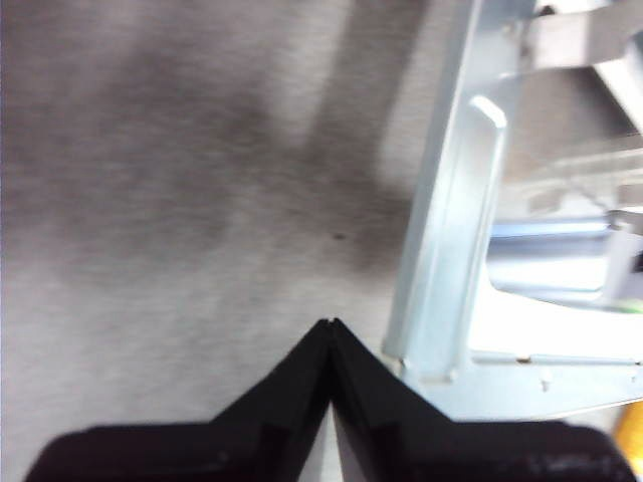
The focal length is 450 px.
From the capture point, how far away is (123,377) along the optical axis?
13.5 centimetres

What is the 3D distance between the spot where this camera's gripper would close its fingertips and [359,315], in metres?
0.073

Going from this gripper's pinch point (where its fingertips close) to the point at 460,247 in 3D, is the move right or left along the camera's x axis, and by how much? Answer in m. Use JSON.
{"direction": "right", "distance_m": 0.044}

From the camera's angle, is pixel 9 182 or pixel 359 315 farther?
pixel 359 315

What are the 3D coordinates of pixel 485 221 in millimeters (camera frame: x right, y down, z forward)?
(56, -7, 165)

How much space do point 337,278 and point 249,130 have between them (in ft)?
0.227

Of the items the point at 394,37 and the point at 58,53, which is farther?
the point at 394,37

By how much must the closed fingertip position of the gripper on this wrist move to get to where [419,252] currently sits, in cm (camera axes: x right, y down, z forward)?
(2.8, -2.6, 2.1)

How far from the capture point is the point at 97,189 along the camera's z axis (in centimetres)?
11.8

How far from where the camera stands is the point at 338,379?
0.340 ft

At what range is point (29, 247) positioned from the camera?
0.112 m

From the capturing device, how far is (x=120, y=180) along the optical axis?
4.77 inches

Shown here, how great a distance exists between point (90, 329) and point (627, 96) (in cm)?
26.9

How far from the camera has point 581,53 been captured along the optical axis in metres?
0.182

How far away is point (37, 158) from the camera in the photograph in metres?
0.108

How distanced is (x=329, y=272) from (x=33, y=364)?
99 mm

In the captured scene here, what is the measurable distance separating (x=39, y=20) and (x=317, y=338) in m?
0.097

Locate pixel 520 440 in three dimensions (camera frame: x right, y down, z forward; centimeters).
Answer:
(2.3, 2.3, 5.4)

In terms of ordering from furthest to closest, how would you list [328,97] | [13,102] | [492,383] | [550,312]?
[550,312] > [492,383] > [328,97] > [13,102]

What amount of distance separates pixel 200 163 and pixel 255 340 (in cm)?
6.6

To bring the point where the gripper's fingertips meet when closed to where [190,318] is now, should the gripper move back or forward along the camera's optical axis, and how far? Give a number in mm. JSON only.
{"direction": "forward", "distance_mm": 21}

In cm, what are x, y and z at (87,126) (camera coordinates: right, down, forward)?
(-6.0, -2.9, 11.3)

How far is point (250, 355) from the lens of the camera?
0.536ft

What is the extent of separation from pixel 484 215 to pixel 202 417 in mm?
121

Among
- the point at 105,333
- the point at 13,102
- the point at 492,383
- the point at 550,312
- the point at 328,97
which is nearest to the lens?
the point at 13,102

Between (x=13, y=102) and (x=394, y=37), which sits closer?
(x=13, y=102)

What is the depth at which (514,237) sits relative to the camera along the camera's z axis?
0.744 feet
